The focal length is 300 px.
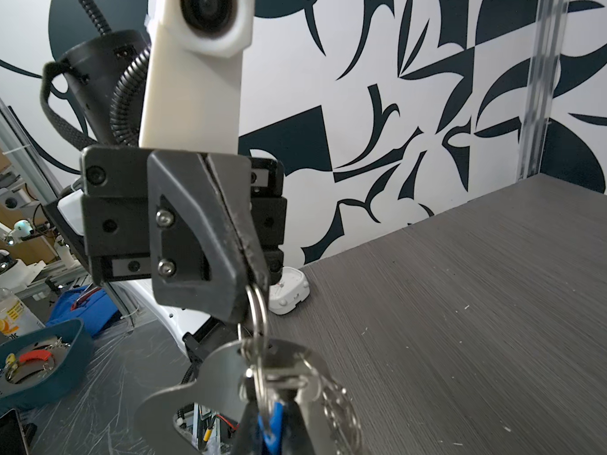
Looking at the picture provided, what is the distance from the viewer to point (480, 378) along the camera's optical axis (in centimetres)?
41.1

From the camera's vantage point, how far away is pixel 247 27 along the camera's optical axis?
0.12 metres

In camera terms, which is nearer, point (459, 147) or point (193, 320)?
point (193, 320)

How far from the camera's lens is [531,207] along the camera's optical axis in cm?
67.3

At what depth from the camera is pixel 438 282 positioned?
0.56m

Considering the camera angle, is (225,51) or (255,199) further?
(255,199)

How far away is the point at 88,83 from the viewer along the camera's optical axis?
0.17 meters

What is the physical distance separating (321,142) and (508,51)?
0.42 m

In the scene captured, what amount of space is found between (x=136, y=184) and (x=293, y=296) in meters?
0.47

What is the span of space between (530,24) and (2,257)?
1.56 metres

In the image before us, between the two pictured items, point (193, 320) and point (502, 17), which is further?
point (502, 17)

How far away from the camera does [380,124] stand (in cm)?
68.2

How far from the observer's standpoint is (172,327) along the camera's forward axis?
38.0 cm

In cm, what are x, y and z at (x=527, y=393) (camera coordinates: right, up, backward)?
(26.8, -19.0, -38.7)

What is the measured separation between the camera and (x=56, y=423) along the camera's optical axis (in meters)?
0.47

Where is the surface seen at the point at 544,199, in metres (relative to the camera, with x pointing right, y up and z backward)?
(0.491, 0.051, -0.686)
